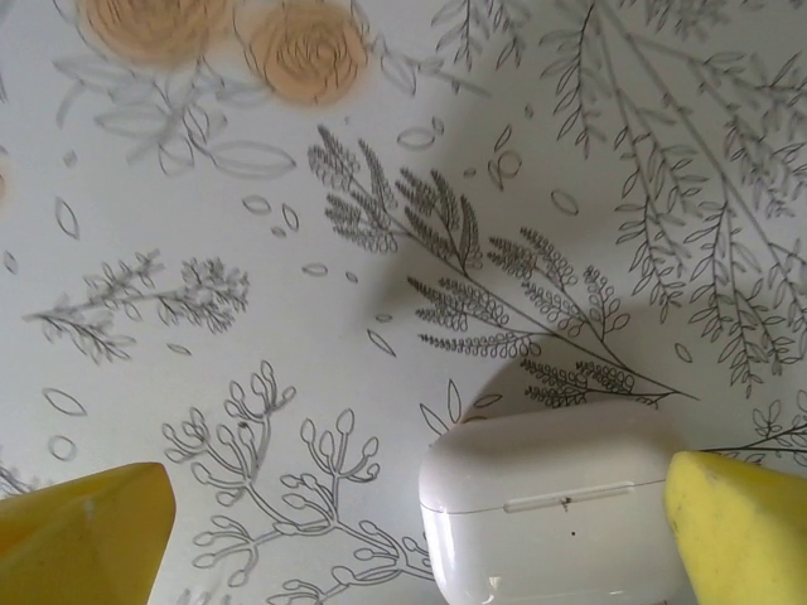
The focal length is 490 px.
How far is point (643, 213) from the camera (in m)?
0.121
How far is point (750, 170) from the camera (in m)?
0.121
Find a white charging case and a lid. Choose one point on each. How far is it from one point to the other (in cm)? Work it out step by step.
White charging case: pixel (542, 503), depth ≈ 9.8 cm
Lid: pixel (494, 463), depth ≈ 10.0 cm
Offset in the image plane ≈ 1.2 cm
Depth offset = 10.0 - 9.8 = 0.2 cm
Total distance = sqrt(offset in the image plane^2 + depth offset^2) = sqrt(1.2^2 + 0.2^2) = 1.2 cm
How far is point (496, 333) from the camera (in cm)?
12.1
